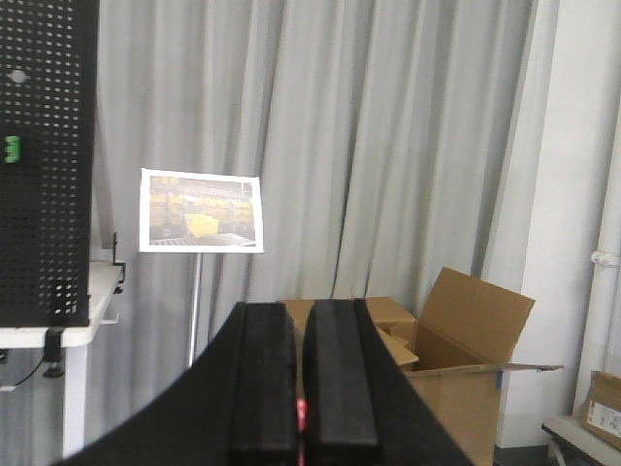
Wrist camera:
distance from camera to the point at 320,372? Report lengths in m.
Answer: 0.081 metres
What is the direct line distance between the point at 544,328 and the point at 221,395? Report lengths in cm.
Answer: 213.8 centimetres
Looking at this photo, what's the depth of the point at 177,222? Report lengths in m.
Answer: 1.135 metres
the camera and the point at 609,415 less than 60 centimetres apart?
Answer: no
